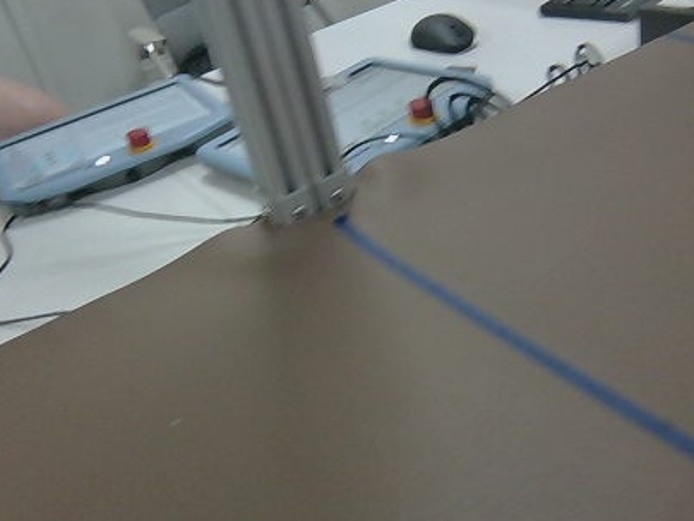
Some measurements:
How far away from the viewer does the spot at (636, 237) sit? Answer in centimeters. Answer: 48.1 centimeters or so.
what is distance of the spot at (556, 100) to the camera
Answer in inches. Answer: Close to 26.0 inches.
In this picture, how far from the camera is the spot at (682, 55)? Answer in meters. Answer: Maybe 0.688 meters.
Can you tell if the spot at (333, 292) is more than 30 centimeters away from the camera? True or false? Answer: True
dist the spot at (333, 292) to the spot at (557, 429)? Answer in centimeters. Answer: About 17.5 centimeters apart.
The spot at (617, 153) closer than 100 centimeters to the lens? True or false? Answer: True
